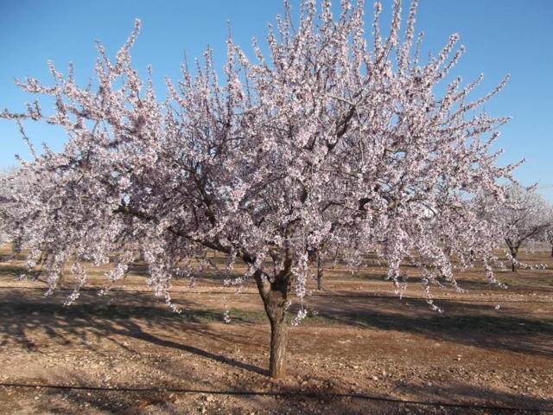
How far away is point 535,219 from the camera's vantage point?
42.2m

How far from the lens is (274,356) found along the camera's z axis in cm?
907

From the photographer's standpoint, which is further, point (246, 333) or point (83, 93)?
point (246, 333)

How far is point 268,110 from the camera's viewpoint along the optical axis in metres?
7.72

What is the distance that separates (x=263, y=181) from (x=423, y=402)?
16.0 feet

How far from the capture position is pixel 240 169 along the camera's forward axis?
7.59 metres

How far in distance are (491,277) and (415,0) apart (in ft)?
16.4

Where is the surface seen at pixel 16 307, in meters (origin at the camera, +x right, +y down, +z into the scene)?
(-9.79, 3.76, 16.53)

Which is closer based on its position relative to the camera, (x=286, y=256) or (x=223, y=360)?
(x=286, y=256)

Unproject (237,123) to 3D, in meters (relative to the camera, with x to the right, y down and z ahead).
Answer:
(-0.75, -1.60, 8.32)

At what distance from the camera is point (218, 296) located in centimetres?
2083

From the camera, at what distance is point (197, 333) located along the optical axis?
13.4 metres

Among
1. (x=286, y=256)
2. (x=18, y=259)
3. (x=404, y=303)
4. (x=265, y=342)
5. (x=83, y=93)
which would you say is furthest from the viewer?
(x=18, y=259)

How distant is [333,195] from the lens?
8211 millimetres

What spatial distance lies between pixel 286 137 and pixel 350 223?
207cm

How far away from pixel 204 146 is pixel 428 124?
13.1 feet

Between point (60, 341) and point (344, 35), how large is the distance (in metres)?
10.8

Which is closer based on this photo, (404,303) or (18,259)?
(404,303)

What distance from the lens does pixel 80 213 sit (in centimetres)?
768

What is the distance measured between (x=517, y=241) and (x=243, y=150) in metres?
39.1

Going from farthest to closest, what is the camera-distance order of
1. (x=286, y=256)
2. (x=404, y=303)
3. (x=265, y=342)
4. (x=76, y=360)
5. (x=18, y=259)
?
(x=18, y=259), (x=404, y=303), (x=265, y=342), (x=76, y=360), (x=286, y=256)

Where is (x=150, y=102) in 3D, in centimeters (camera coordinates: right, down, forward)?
(-214, -179, 746)

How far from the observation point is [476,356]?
11.2 metres
